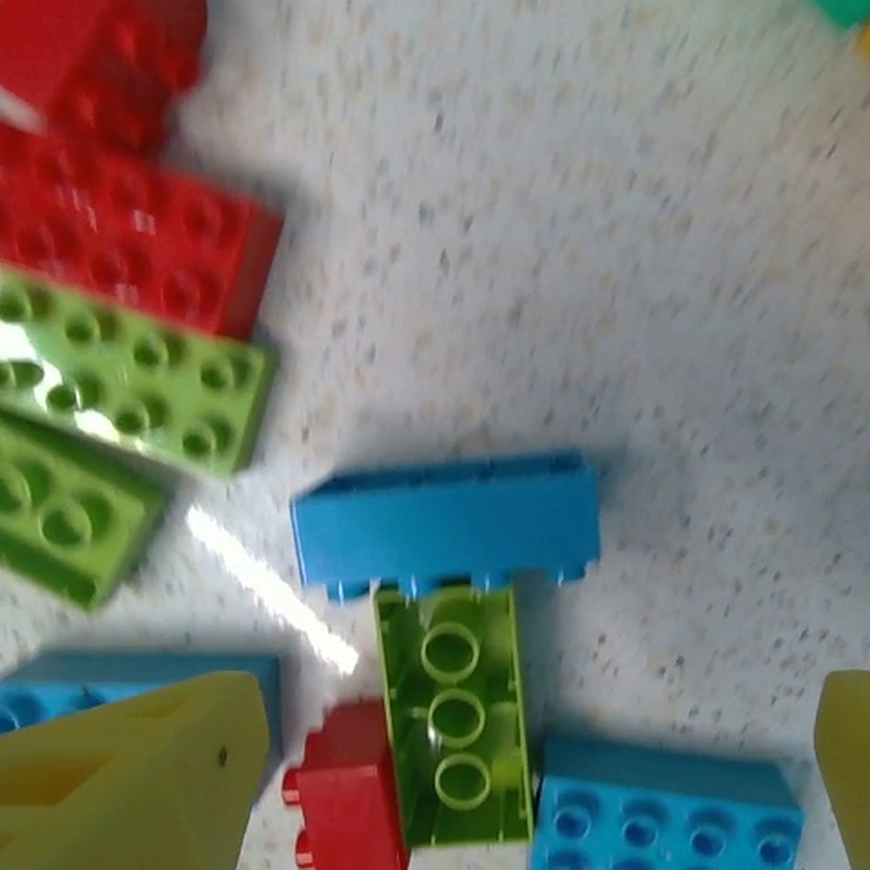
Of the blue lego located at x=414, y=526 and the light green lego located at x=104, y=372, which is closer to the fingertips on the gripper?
blue lego
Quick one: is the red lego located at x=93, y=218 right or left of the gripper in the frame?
left
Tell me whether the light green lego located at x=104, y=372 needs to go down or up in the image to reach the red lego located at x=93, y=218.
up
